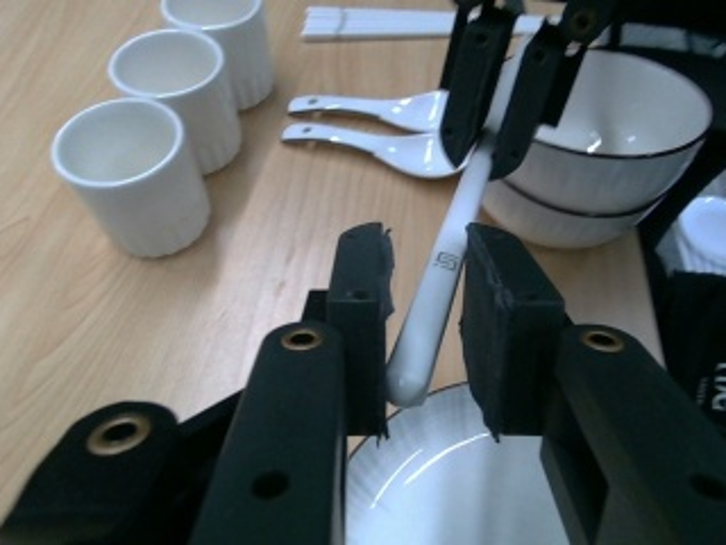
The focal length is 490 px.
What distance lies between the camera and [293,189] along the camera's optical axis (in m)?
0.325

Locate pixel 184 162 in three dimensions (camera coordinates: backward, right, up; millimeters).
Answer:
(-259, -92, 57)

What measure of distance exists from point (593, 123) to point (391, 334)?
7.08 inches

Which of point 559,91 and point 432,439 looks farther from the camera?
point 432,439

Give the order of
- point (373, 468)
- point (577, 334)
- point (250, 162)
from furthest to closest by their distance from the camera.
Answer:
1. point (250, 162)
2. point (373, 468)
3. point (577, 334)

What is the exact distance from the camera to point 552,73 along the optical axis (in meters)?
0.123

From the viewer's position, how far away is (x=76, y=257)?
0.962 ft

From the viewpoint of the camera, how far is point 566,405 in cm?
7.3

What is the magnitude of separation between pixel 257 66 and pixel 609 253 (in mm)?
265

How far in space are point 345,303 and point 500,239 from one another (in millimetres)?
38

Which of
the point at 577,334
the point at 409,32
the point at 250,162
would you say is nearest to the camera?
the point at 577,334

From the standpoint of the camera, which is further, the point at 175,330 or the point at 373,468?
the point at 175,330

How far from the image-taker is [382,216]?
1.034 feet

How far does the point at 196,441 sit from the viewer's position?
2.54 inches

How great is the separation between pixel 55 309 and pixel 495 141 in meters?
0.251

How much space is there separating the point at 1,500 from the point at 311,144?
0.259 metres

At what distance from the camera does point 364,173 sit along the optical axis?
33.5 cm

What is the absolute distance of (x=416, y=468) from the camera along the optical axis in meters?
0.217

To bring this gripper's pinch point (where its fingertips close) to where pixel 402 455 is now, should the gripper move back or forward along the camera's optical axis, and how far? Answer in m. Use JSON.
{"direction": "forward", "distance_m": 0.102}

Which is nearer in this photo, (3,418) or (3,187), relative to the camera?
(3,418)

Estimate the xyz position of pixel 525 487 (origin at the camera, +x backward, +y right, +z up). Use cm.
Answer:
(-21.8, 7.4, -9.7)

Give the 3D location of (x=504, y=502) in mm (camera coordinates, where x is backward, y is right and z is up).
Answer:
(-215, 63, -103)

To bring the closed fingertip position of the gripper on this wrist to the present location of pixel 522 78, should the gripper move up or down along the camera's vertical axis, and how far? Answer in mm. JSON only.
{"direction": "up", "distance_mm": 57}

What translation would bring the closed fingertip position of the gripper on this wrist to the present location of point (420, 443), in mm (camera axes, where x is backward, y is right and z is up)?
(-105, 9, -70)

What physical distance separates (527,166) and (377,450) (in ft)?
0.487

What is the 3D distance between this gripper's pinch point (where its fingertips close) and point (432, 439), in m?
0.128

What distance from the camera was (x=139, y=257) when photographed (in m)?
0.294
